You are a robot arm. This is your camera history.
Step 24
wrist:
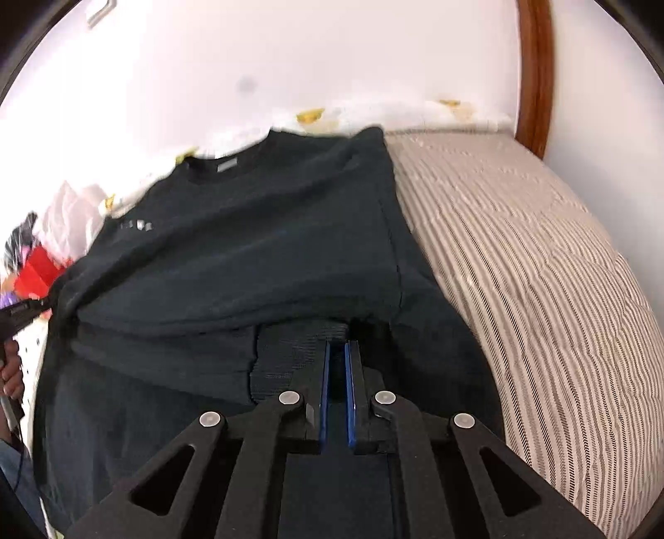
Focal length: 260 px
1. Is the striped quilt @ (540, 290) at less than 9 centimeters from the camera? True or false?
false
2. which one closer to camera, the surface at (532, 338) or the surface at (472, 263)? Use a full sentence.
The nearer to the camera, of the surface at (532, 338) and the surface at (472, 263), is the surface at (532, 338).
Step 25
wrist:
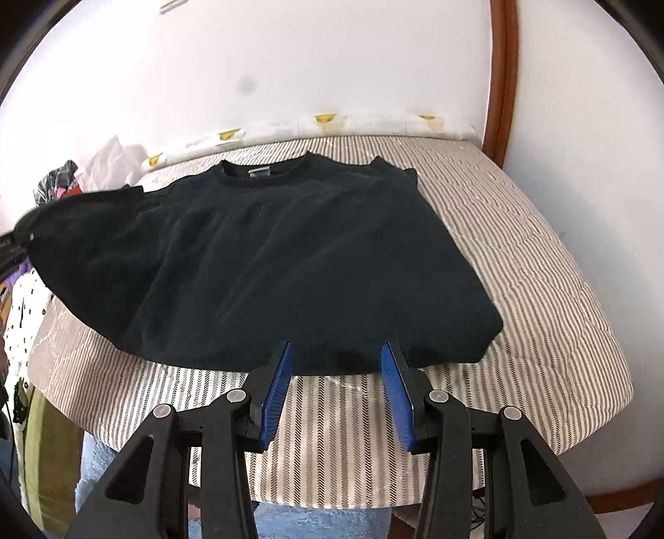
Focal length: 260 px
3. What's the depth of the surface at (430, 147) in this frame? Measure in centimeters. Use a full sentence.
The surface at (430, 147) sits 47.0 centimeters from the camera.
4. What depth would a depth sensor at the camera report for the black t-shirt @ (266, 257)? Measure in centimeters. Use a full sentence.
The black t-shirt @ (266, 257) appears at a camera distance of 21.8 centimeters.
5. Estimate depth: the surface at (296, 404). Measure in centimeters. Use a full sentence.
Seen from the camera, the surface at (296, 404) lies at a depth of 17.3 centimeters.
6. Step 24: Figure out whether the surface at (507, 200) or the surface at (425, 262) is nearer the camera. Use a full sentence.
Between the surface at (425, 262) and the surface at (507, 200), the one that comes first in depth is the surface at (425, 262).
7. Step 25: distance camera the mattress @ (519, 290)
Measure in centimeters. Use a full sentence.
Along the camera's viewing axis, the mattress @ (519, 290) is 22.6 centimeters out.
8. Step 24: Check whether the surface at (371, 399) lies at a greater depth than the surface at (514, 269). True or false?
false
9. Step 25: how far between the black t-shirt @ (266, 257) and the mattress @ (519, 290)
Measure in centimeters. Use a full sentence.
A string stretched from the black t-shirt @ (266, 257) to the mattress @ (519, 290) would measure 26.0 centimeters.
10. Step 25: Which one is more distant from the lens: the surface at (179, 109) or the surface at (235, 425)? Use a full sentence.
Of the surface at (179, 109) and the surface at (235, 425), the more remote from the camera is the surface at (179, 109).
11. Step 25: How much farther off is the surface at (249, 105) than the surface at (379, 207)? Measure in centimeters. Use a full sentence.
The depth of the surface at (249, 105) exceeds that of the surface at (379, 207) by 23.9 centimeters.
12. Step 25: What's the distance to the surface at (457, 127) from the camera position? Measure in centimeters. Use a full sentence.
Looking through the camera, the surface at (457, 127) is about 48.9 centimeters away.
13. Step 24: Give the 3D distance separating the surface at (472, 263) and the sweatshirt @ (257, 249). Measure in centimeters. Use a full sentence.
Between the surface at (472, 263) and the sweatshirt @ (257, 249), the distance is 16.7 centimeters.
